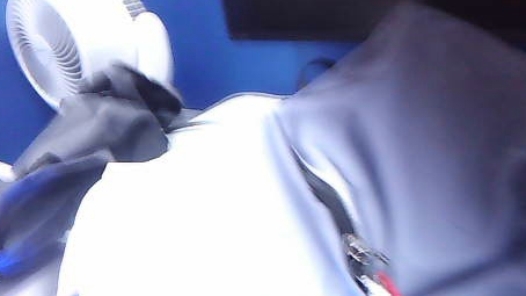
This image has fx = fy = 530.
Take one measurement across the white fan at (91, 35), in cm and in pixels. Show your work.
True size ≈ 24.2 cm
Edges: (14, 50), (160, 22)
Size in pixels = sqrt((160 - 14)^2 + (50 - 22)^2) = 149 px
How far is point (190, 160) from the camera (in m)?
0.51
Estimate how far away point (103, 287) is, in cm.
42.1
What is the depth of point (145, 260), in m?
0.42
